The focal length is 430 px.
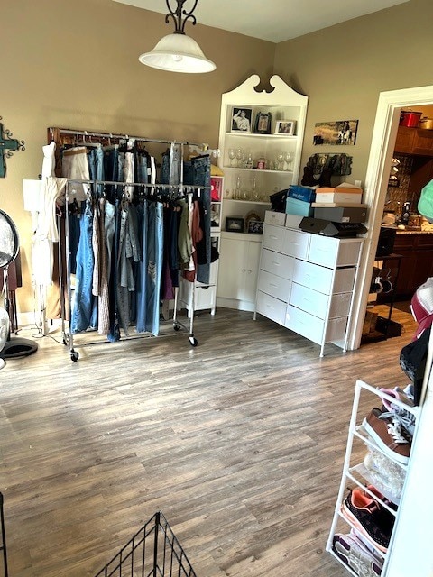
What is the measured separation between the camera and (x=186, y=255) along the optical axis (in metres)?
3.63

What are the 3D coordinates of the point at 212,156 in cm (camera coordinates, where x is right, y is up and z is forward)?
(-4, 136, 443)

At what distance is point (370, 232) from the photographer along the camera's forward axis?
3.81 metres

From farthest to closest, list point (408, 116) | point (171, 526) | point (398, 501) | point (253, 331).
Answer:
point (408, 116), point (253, 331), point (171, 526), point (398, 501)

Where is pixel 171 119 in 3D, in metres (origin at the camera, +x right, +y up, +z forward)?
(-0.45, 1.69, 4.31)

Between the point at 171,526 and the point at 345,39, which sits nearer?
the point at 171,526

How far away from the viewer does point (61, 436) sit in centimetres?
252

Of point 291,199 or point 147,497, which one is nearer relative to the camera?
point 147,497

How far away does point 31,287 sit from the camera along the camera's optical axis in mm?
4012

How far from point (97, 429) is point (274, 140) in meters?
3.60

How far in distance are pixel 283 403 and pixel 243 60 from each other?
11.6ft

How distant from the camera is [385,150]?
3.64 metres

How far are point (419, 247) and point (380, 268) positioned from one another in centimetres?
189

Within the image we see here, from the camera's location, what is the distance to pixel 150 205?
344 cm

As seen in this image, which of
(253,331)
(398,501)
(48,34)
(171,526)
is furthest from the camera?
(253,331)

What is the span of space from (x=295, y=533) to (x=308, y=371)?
1.71 meters

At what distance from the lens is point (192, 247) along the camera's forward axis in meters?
3.63

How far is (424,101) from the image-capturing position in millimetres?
3246

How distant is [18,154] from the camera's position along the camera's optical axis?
3664 mm

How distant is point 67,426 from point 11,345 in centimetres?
126

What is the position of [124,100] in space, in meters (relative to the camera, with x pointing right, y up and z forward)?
(-0.85, 1.75, 4.02)

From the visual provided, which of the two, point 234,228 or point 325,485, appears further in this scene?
point 234,228

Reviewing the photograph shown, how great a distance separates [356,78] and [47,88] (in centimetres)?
267
